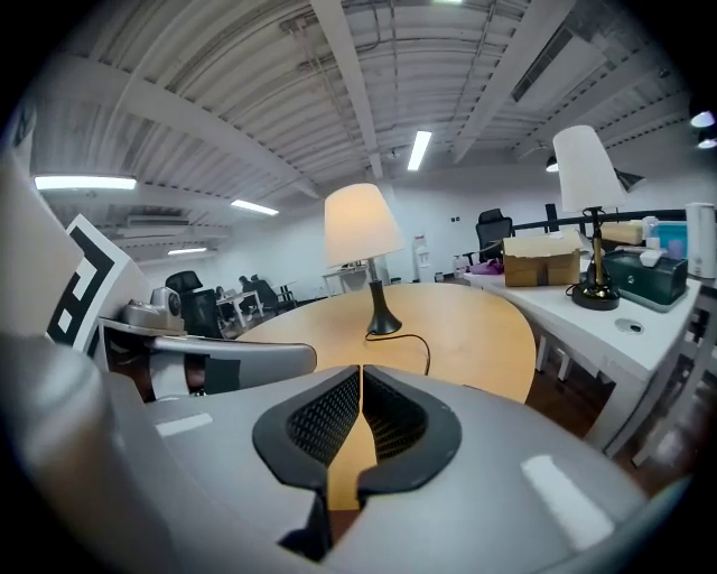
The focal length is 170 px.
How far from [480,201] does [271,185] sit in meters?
4.746

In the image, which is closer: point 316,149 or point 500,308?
point 500,308

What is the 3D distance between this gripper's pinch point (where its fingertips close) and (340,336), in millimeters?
373

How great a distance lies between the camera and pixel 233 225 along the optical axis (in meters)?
4.357

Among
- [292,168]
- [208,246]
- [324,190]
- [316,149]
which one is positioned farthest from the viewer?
[208,246]

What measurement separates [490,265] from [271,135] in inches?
116.92

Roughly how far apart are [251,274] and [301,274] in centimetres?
173.3

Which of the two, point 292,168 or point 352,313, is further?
point 292,168

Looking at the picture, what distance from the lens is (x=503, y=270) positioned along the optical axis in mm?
604

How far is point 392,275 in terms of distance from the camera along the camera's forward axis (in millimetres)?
3973

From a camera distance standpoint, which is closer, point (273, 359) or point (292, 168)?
point (273, 359)

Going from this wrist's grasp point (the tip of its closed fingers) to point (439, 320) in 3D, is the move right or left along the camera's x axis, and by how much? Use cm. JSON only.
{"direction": "right", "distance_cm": 22.0}

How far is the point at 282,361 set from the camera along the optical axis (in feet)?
0.314

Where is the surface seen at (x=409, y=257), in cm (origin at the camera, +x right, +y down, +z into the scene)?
(116.0, -58.4, 384.2)

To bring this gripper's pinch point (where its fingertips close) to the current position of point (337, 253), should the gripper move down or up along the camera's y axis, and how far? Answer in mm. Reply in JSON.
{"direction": "up", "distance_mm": 114}

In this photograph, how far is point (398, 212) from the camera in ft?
11.829

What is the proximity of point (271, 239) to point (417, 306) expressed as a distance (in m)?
4.745

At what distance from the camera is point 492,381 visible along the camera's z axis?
18.3 cm

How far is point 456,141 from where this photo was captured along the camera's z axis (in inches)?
101.64

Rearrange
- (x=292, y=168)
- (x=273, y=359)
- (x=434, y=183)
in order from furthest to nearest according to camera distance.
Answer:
(x=434, y=183)
(x=292, y=168)
(x=273, y=359)

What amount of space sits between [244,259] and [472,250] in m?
6.230

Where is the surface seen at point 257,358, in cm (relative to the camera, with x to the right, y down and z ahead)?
(-5.8, 4.3, 8.1)

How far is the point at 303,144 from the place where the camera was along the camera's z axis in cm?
224.0

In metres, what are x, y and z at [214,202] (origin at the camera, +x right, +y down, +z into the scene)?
(-2.958, -1.626, 2.614)

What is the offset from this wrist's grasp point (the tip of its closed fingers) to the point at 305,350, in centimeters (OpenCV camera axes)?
(-3.1, -0.5, 0.4)

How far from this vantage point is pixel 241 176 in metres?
2.453

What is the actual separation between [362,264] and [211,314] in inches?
108.91
